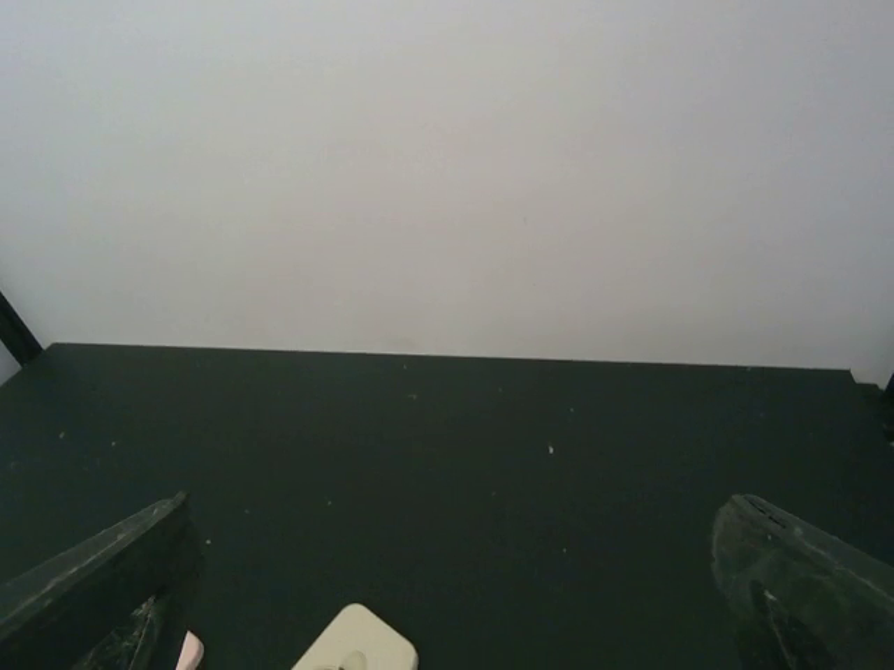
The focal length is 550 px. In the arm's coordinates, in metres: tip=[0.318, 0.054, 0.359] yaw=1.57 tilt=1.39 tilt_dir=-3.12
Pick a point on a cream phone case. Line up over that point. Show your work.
Cream phone case: pixel (358, 641)
Going straight down, the gripper lands: below the picture
Gap right in the picture: about -0.114 m
Gap up in the picture: about 0.140 m
Picture right, in the arm's axes = (cos(yaw), sin(yaw)) = (cos(1.57), sin(1.57)) = (0.001, 1.000)
Picture up, in the arm's axes = (-sin(yaw), cos(yaw)) = (-1.000, 0.001)
Move = gap right * picture right + gap up * picture up = -0.114 * (0.001, 1.000) + 0.140 * (-1.000, 0.001) = (-0.140, -0.114) m
Target = tip + move = (0.318, 0.054) + (-0.140, -0.114) = (0.178, -0.060) m
Length of the move = sqrt((-0.140)^2 + (-0.114)^2) = 0.181 m
Lined up before moving (within 0.02 m)? 0.181 >= 0.02, so no
